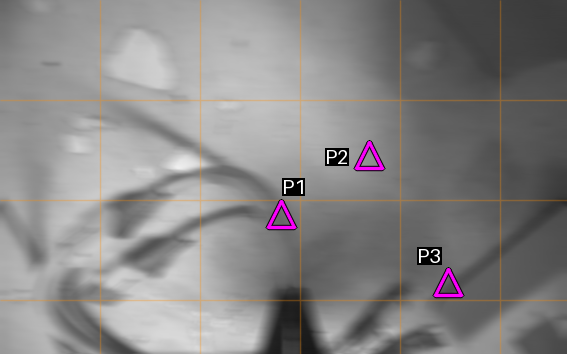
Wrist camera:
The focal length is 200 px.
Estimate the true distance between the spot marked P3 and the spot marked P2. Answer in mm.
about 77 millimeters
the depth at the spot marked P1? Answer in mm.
about 86 millimeters
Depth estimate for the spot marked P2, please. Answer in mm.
about 82 millimeters
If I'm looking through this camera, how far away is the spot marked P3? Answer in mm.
about 100 millimeters
